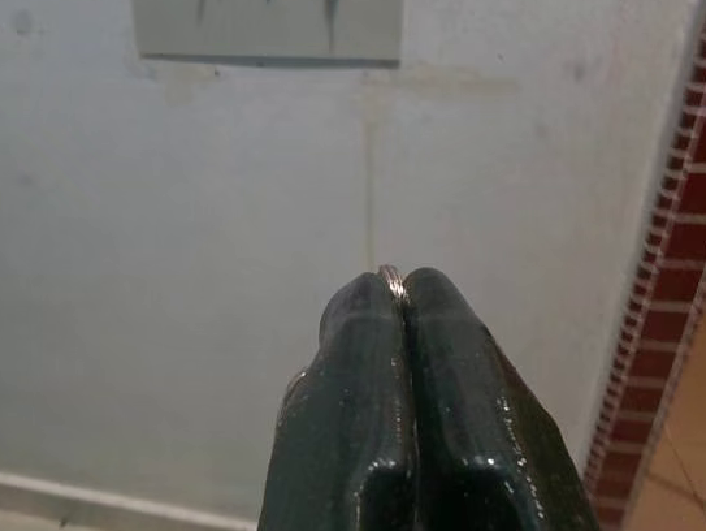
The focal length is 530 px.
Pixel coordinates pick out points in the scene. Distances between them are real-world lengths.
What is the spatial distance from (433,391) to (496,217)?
0.537 meters

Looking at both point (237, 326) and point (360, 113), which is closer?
point (360, 113)

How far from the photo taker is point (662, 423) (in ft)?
2.009

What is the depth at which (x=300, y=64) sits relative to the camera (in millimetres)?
547

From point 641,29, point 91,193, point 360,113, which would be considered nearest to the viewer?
point 641,29

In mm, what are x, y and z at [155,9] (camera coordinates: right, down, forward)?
(-212, -274, 556)

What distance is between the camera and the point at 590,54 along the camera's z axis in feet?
1.591

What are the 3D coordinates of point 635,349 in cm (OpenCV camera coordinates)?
(31.1, 9.3, 57.5)

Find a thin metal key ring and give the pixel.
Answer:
(389,275)

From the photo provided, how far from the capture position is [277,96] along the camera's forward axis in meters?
0.569

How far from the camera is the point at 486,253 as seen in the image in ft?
1.958

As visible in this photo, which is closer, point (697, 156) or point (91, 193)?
point (697, 156)

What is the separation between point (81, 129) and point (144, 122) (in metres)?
0.092

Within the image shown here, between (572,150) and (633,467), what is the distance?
40.8 centimetres

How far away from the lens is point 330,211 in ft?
2.029

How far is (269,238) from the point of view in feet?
2.149

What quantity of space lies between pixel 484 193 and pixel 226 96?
0.998 ft

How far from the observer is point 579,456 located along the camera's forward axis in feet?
2.285
